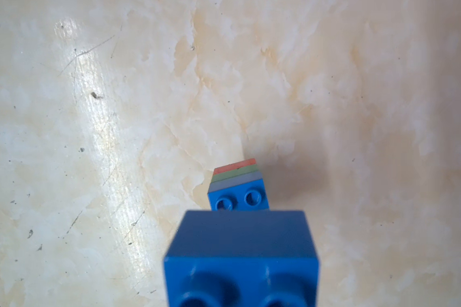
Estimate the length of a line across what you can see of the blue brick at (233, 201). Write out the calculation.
True size: about 3.1 cm
Edge pixels: (210, 207), (266, 193)
Size in pixels = sqrt((266 - 210)^2 + (207 - 193)^2) = 58 px
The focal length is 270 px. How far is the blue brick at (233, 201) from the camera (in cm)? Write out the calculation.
Depth = focal length * true size / size in pixels = 270 * 3.1 / 58 = 14.4 cm
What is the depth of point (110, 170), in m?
0.240
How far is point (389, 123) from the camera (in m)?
0.243
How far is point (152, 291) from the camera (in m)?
0.265
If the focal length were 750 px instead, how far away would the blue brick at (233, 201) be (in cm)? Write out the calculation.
Depth = focal length * true size / size in pixels = 750 * 3.1 / 58 = 40.1 cm
